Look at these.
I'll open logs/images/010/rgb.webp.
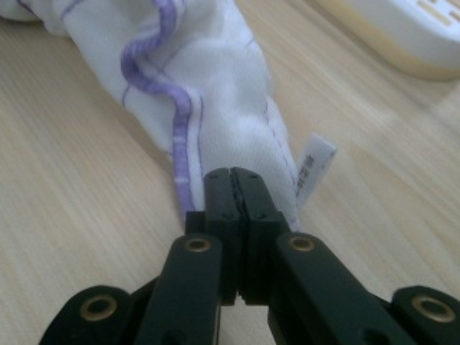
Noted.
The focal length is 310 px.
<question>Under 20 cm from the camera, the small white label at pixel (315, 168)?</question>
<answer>Yes</answer>
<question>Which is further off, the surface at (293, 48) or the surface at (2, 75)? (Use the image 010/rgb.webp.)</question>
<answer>surface at (293, 48)</answer>
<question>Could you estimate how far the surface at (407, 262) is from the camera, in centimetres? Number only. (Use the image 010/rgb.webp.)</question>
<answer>13.3</answer>
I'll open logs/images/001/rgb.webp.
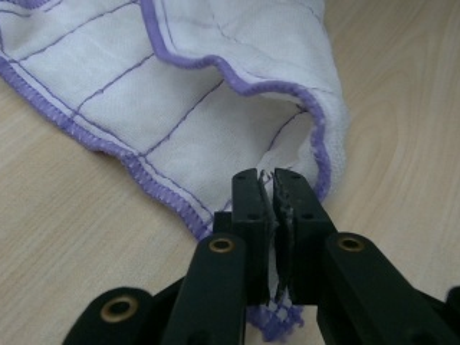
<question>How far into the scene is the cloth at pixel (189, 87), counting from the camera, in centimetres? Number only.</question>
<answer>16.0</answer>
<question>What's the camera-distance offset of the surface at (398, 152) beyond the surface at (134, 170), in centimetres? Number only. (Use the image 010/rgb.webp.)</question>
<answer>2.4</answer>
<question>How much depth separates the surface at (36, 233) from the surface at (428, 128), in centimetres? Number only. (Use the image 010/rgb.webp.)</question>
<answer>5.0</answer>
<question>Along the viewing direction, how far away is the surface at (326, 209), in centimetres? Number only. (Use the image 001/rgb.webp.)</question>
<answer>13.3</answer>
